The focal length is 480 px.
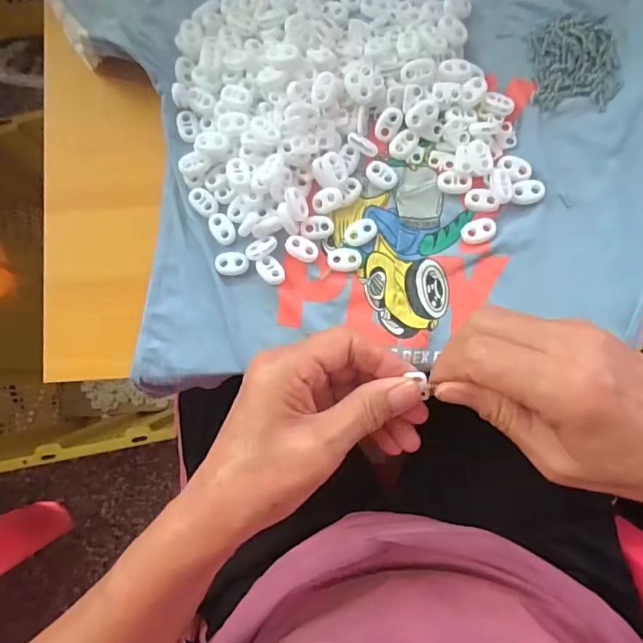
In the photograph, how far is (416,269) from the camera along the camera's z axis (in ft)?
1.051

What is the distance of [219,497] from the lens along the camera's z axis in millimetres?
225

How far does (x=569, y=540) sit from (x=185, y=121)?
0.476 metres

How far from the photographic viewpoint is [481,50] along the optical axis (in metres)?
0.332

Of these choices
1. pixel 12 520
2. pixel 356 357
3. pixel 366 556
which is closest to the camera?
pixel 356 357

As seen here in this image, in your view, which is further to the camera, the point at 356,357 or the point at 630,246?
the point at 630,246

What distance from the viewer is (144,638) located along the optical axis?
0.805 ft

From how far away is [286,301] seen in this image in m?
0.321

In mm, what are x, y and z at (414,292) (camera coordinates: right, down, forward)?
(62, -20, 318)

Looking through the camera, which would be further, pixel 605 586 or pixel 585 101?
pixel 605 586

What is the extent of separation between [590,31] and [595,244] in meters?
0.145

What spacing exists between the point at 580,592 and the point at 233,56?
0.451 m

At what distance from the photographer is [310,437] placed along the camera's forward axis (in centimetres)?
22.1

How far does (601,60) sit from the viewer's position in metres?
0.321

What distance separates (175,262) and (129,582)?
19.5 cm

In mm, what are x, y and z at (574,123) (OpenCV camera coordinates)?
(170, -134, 322)

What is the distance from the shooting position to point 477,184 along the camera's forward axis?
12.68 inches

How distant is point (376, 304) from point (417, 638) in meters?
0.193

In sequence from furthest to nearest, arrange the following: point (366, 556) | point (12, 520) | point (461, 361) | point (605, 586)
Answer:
point (12, 520) → point (605, 586) → point (366, 556) → point (461, 361)

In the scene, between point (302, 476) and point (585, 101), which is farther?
point (585, 101)

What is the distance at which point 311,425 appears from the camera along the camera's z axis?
8.90 inches

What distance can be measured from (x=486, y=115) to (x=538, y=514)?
0.360m

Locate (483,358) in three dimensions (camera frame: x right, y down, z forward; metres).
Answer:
(0.072, 0.016, 0.213)
